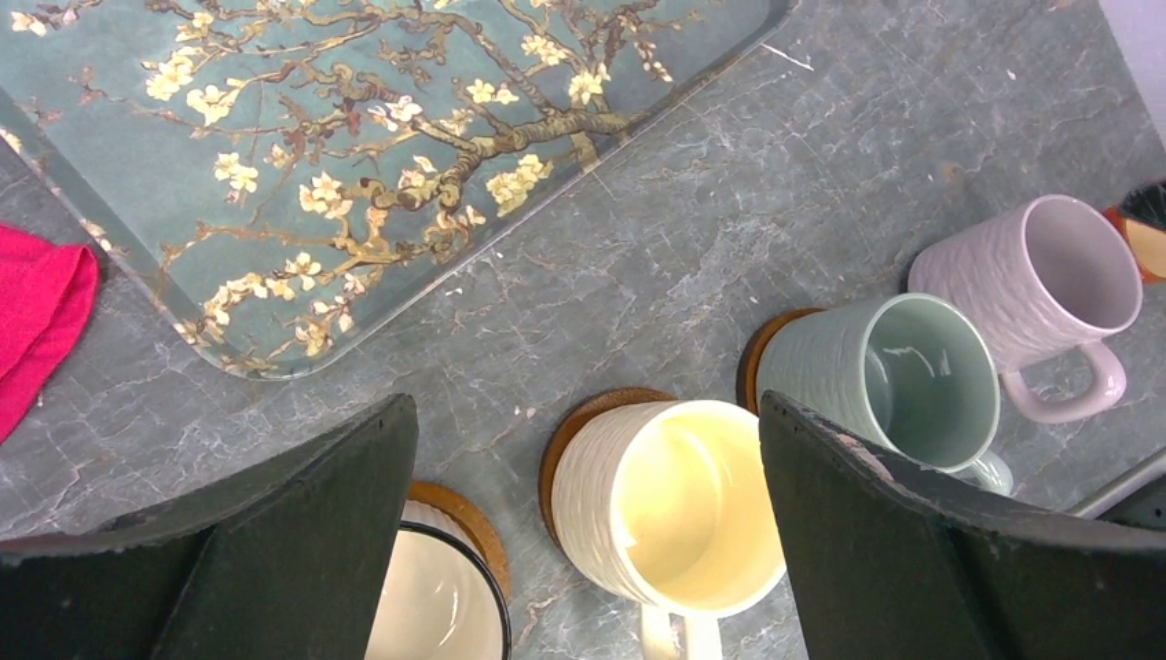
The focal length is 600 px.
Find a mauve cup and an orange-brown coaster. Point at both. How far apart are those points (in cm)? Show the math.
Mauve cup: pixel (1074, 275), depth: about 38.2 cm
Orange-brown coaster: pixel (751, 356), depth: about 36.4 cm
Gap in the image plane: about 22.1 cm
Depth gap = 38.2 - 36.4 = 1.8 cm
Straight-line distance = sqrt(gap in the image plane^2 + depth gap^2) = sqrt(22.1^2 + 1.8^2) = 22.2 cm
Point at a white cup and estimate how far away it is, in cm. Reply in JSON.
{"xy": [666, 528], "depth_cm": 33.2}
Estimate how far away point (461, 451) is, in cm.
31.8
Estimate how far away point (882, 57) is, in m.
0.454
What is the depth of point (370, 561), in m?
0.117
